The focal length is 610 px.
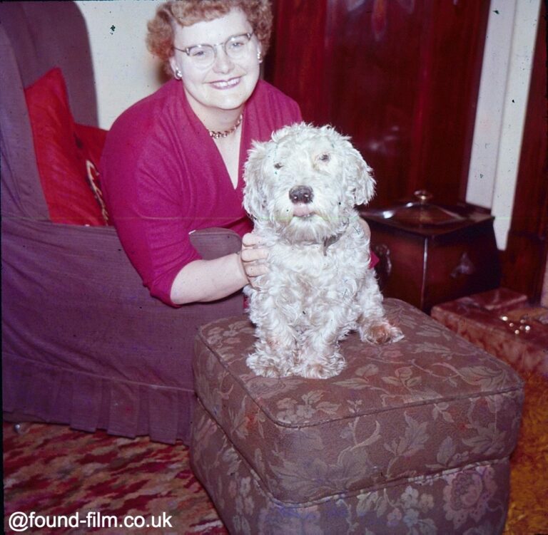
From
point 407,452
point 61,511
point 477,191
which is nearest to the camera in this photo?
point 407,452

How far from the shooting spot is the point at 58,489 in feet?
7.48

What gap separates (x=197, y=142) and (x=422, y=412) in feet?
3.73

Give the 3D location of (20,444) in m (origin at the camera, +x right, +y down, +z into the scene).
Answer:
(-1.06, 0.74, 2.57)

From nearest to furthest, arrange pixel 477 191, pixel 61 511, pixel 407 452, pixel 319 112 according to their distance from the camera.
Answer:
pixel 407 452 < pixel 61 511 < pixel 319 112 < pixel 477 191

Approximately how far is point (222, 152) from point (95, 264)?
621 mm

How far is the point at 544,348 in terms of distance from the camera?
8.11 feet

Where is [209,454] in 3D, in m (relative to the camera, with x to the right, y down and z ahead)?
(-0.21, 0.61, 2.01)

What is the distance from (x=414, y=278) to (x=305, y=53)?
3.83ft

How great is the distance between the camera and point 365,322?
6.63ft

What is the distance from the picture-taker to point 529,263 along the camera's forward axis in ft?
10.7

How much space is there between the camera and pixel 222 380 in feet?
6.09

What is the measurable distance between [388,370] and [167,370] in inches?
36.8

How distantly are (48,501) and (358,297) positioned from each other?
133 cm

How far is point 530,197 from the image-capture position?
3.21m

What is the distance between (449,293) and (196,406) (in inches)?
58.2

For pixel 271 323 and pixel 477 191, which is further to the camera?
pixel 477 191

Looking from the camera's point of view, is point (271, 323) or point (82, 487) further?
point (82, 487)

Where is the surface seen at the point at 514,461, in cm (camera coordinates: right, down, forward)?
(91, 74, 234)

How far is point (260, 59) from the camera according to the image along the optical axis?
6.95ft

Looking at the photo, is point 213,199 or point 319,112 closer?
point 213,199

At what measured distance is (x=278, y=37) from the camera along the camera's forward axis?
2.59 meters

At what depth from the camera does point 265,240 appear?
1.78m
